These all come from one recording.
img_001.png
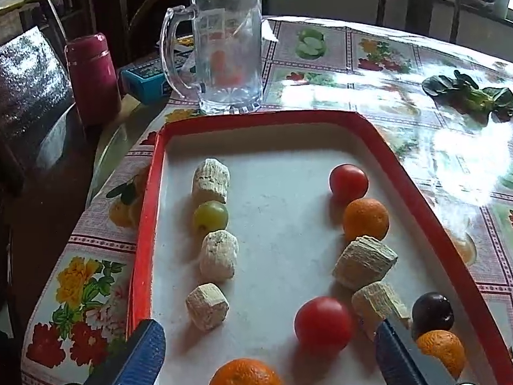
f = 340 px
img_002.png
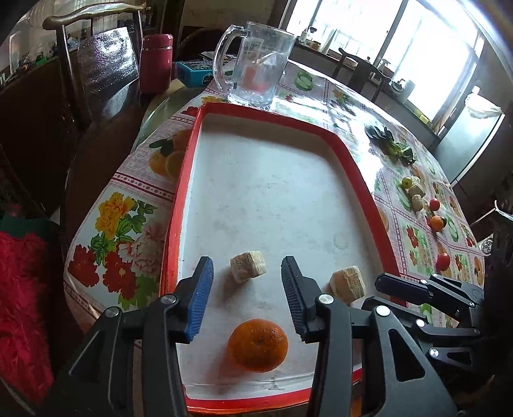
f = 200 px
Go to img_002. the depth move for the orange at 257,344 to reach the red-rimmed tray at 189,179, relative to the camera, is farther
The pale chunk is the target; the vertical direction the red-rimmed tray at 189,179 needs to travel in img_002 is down.
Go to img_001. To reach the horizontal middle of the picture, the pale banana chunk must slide left.
